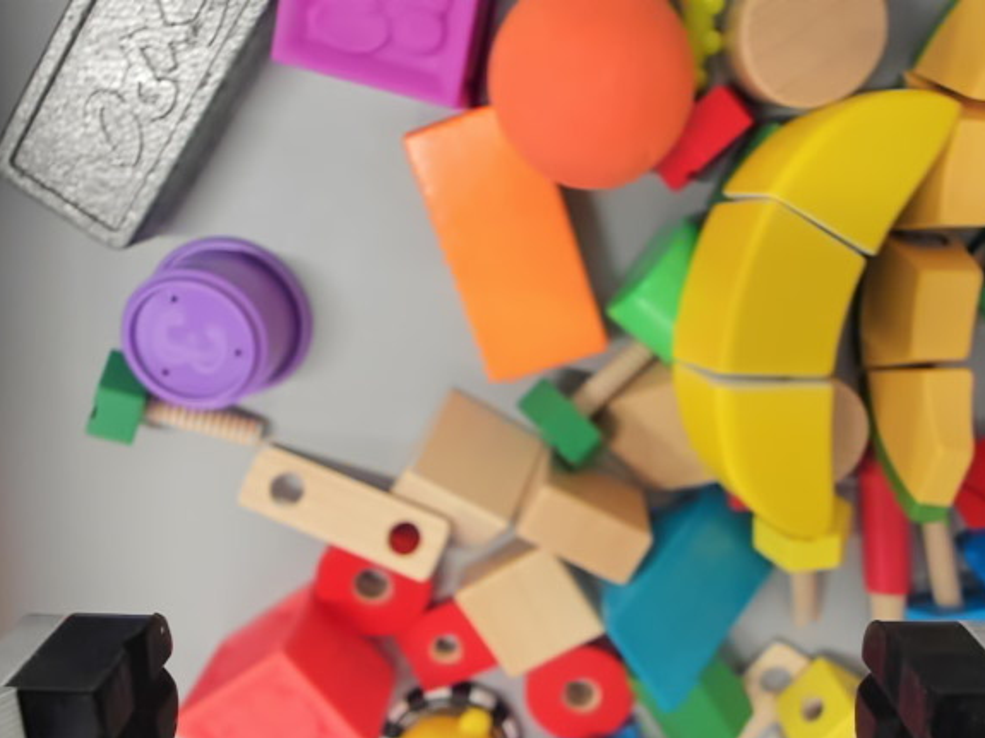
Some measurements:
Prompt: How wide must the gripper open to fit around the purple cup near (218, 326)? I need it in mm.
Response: I'd put it at 63 mm.

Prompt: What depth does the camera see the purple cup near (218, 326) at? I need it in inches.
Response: Approximately 11.6 in.

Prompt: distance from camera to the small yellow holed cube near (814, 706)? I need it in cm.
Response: It's roughly 36.1 cm from the lens.

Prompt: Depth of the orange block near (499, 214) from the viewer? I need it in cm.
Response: About 29.6 cm from the camera.

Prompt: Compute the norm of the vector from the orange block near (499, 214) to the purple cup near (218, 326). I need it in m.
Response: 0.102 m or so.

